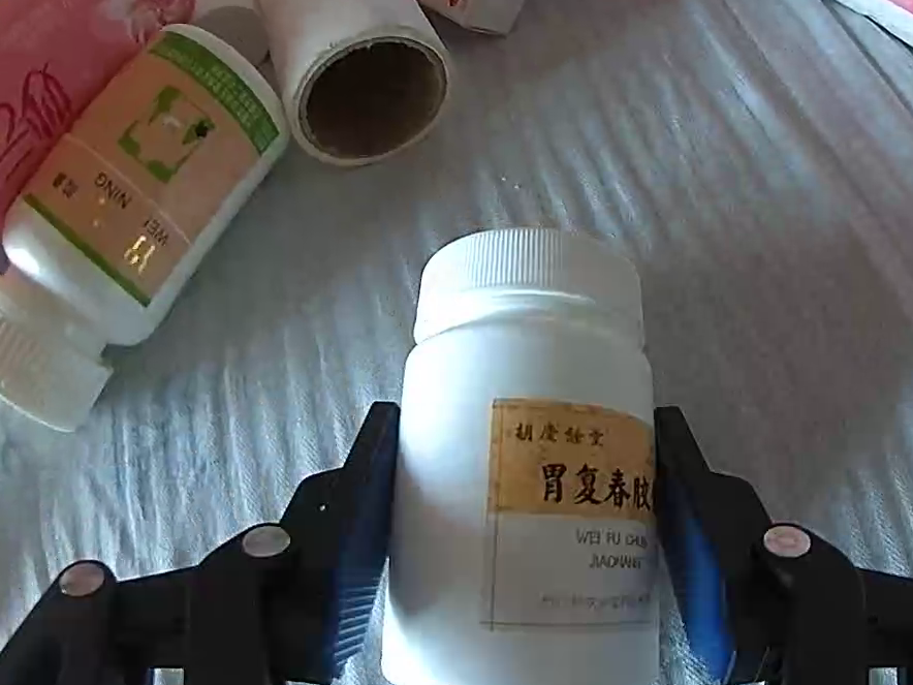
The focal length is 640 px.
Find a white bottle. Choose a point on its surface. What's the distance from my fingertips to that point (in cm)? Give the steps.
Where the fingertips would meet: at (518, 426), depth ≈ 13.1 cm
White bottle: at (523, 546), depth ≈ 8.3 cm
Forward = object depth - fingertip depth = 8.3 - 13.1 = -4.8 cm
Right of the fingertips ≈ 0.1 cm
Down from the fingertips ≈ 0.5 cm
Straight-line distance = √(forward² + right² + down²) = √((-4.8)² + 0.1² + 0.5²) = 4.8 cm
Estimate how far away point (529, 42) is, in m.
0.20
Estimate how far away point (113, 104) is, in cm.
12.9
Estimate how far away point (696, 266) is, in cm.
15.1
